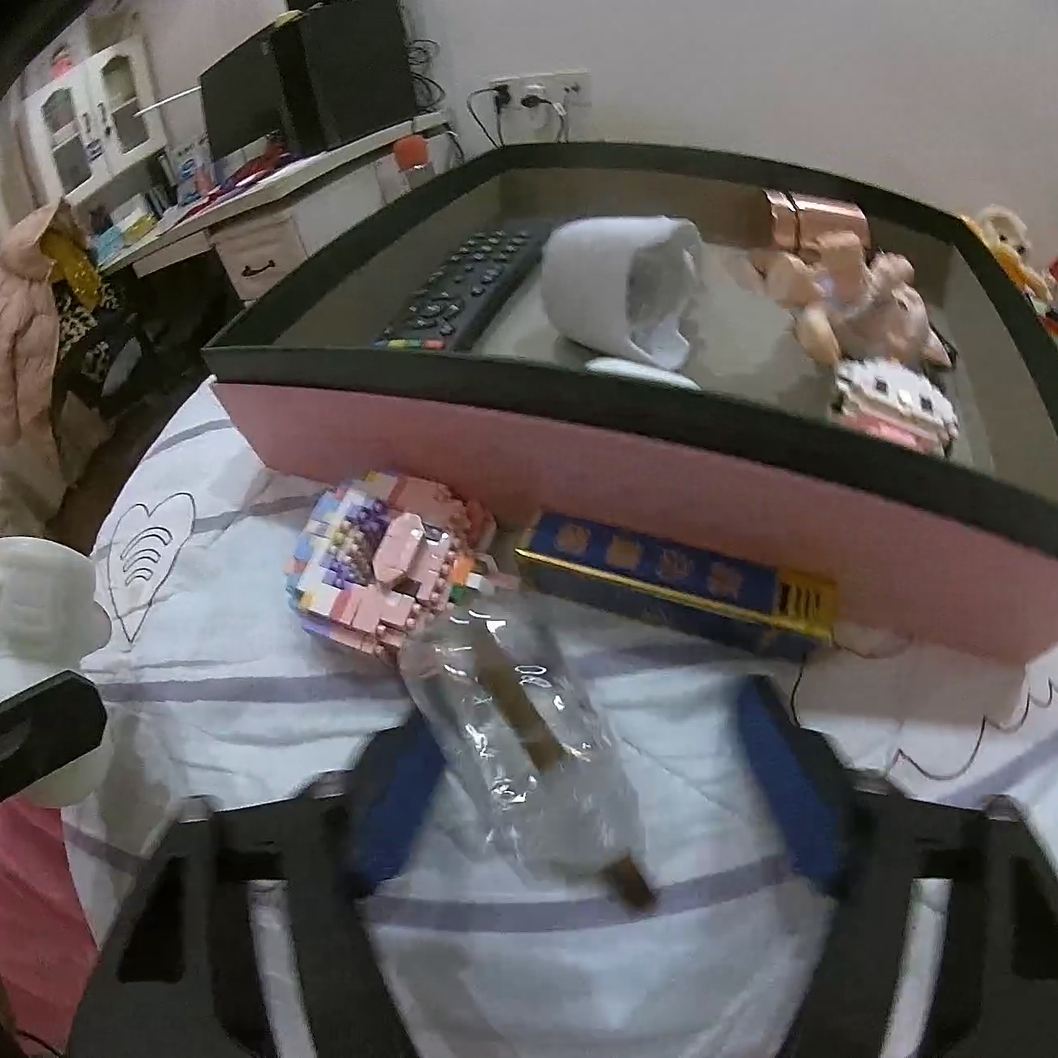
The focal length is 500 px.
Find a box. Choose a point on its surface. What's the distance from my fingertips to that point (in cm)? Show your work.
Where the fingertips would meet: at (599, 696), depth: about 12.9 cm
Box: at (756, 608), depth: about 11.1 cm
Ahead = object depth - fingertip depth = 11.1 - 12.9 = -1.8 cm
Right of the fingertips: about 3.6 cm
Down from the fingertips: about -2.5 cm
Straight-line distance = sqrt(ahead^2 + right^2 + down^2) = sqrt((-1.8)^2 + 3.6^2 + (-2.5)^2) = 4.7 cm
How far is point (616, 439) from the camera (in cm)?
10.0
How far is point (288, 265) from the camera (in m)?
0.720
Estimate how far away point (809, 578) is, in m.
0.113
